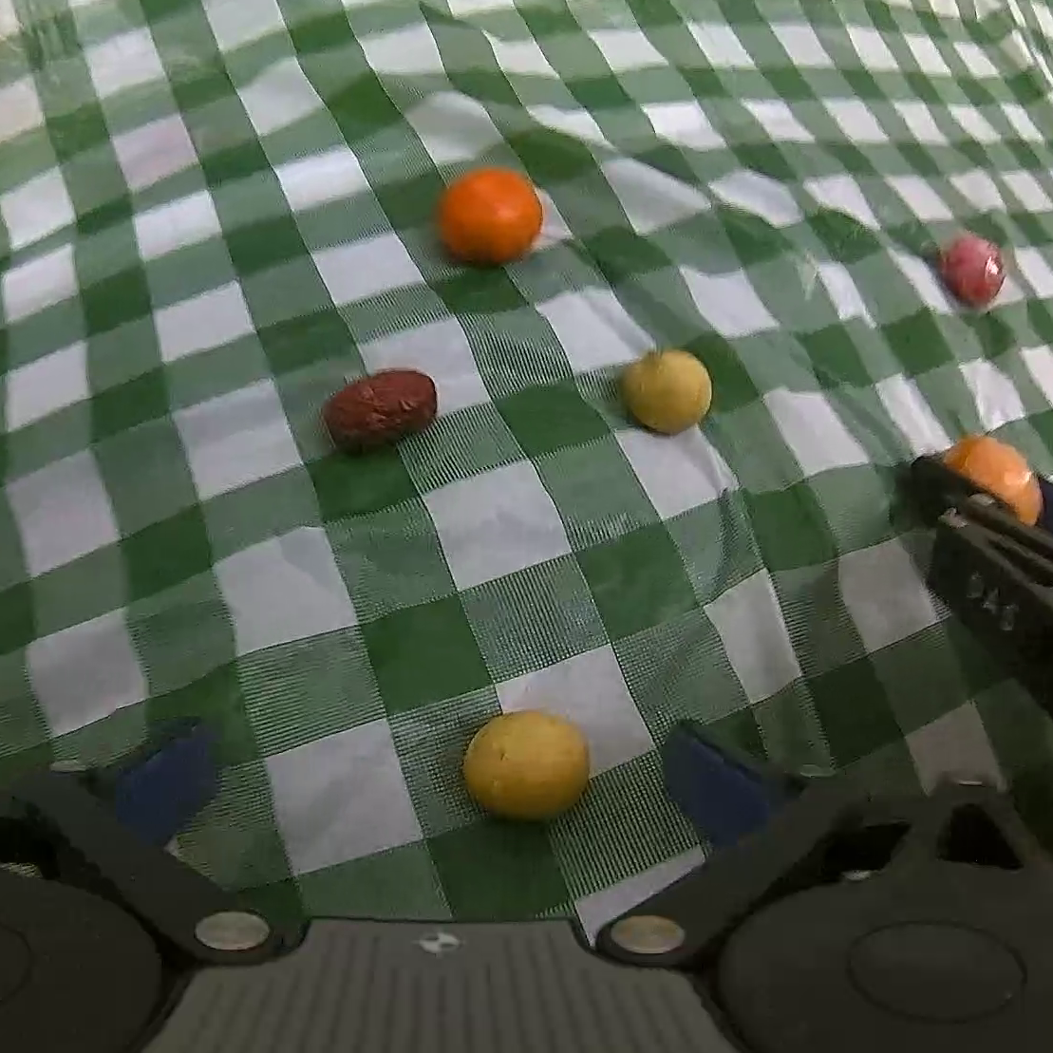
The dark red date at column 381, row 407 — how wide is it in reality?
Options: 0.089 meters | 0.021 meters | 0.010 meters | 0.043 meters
0.021 meters
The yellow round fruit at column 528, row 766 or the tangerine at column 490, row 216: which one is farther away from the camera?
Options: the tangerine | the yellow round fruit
the tangerine
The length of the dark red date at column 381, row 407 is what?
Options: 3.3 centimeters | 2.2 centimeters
3.3 centimeters
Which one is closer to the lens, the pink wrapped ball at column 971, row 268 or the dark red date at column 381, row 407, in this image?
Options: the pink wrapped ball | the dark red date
the dark red date
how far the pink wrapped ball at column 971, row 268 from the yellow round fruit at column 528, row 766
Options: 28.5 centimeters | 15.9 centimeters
28.5 centimeters
